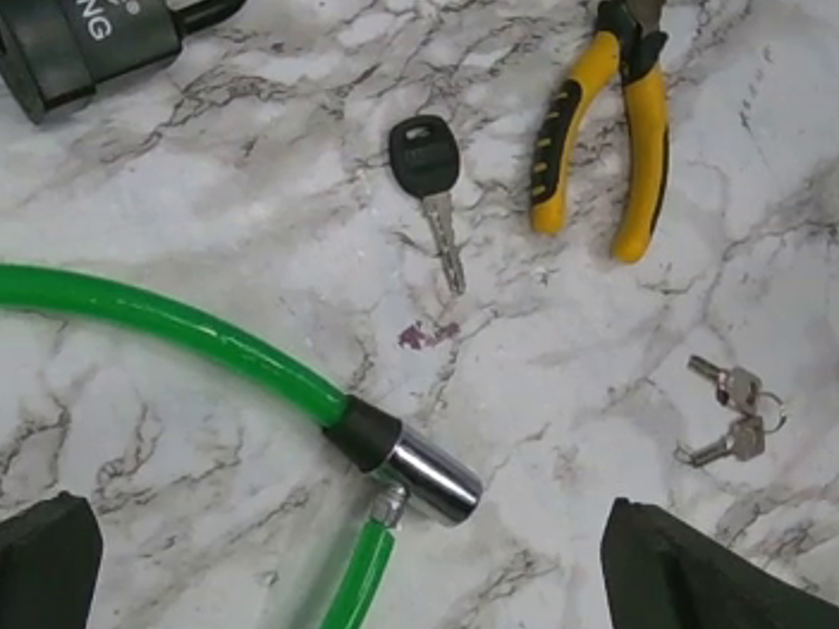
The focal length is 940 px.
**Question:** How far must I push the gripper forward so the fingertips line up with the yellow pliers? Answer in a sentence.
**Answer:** It's 26.3 cm.

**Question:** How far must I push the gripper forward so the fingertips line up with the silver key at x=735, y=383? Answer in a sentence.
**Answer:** It's 18.7 cm.

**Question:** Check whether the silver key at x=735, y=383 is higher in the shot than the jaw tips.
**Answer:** Yes.

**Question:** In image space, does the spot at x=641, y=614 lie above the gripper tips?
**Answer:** No.

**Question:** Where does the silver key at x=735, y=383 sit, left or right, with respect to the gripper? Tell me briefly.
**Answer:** Hmm, right.

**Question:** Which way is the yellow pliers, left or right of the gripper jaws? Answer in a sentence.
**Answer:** That's right.

